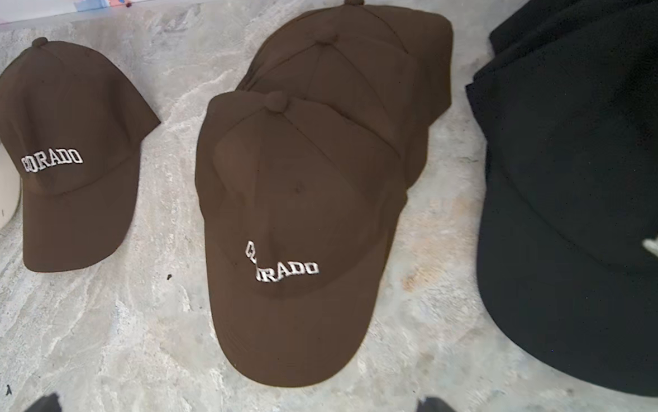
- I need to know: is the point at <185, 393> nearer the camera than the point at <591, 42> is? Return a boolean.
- false
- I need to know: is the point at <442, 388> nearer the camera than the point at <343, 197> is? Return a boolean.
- false
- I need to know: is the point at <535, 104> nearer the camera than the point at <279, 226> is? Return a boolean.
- false
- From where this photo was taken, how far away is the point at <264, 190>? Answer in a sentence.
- That's 24.6 cm.
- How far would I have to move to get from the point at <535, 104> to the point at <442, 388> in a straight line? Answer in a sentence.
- I get 21.8 cm.
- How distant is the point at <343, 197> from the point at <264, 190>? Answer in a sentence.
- I get 5.2 cm.
